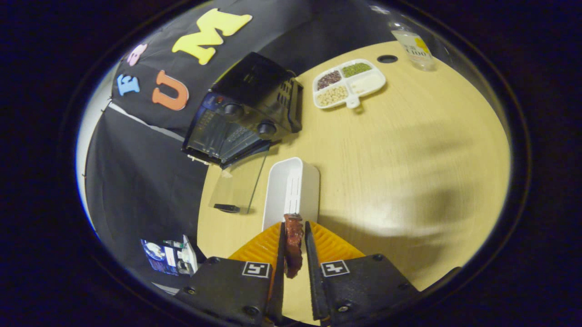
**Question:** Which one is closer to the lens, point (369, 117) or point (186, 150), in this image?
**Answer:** Point (369, 117) is nearer.

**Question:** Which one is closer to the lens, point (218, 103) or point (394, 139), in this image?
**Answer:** Point (394, 139) is nearer.

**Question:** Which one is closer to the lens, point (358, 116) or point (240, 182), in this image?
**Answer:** Point (358, 116) is nearer.

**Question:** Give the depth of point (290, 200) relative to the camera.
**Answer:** I'd say 9.1in.

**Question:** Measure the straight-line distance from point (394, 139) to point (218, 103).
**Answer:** Estimated: 10.7in.

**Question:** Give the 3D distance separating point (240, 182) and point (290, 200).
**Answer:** I get 8.6in.

